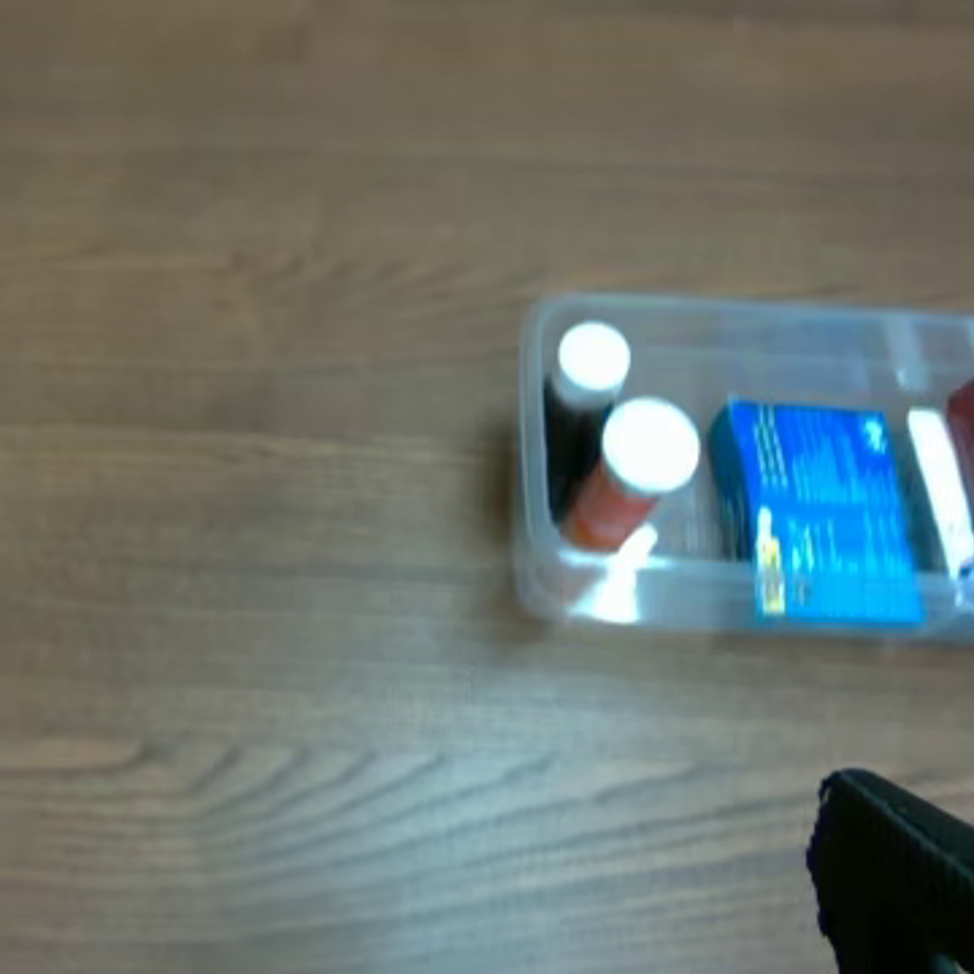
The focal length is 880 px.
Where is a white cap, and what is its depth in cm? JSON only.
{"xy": [593, 355], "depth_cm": 35.5}
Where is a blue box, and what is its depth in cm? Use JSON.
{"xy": [804, 469], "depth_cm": 43.0}
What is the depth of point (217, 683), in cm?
40.6
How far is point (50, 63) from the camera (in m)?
0.574
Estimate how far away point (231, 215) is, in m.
0.527
